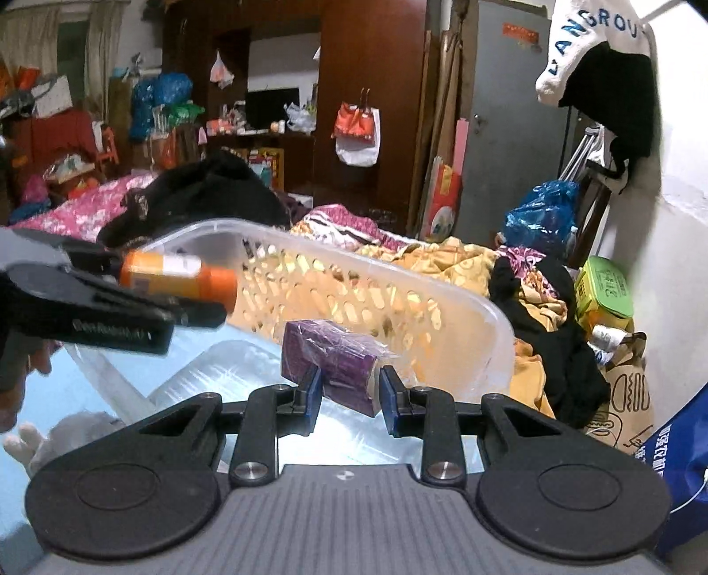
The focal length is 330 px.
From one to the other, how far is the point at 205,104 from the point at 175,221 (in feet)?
7.33

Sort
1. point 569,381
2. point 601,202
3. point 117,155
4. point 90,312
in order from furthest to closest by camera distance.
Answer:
point 117,155
point 601,202
point 569,381
point 90,312

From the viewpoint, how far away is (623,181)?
82.1cm

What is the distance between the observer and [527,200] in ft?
4.38

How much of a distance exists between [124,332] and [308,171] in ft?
8.27

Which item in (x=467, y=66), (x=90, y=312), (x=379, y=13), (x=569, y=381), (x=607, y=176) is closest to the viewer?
(x=90, y=312)

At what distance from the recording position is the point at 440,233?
2.38 m

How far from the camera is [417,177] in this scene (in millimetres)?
2174

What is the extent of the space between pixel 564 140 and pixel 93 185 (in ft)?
11.88

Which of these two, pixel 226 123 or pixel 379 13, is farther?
pixel 226 123

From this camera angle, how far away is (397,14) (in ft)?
5.14

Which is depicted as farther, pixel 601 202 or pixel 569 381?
pixel 601 202

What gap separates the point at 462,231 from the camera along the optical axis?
243.0 centimetres

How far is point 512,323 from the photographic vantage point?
79.9cm

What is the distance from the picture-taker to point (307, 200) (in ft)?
7.93

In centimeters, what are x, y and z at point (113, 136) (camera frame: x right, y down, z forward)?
(-237.1, -158.8, 237.9)

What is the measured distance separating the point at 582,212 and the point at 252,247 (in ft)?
4.84

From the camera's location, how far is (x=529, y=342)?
0.72 m

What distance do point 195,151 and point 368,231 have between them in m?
2.29

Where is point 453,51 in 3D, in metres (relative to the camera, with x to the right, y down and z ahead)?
(0.763, -1.819, 1.877)

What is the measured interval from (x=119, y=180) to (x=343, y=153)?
1561 millimetres

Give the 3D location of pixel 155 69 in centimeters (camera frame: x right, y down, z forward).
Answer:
(-198.0, -229.8, 231.4)
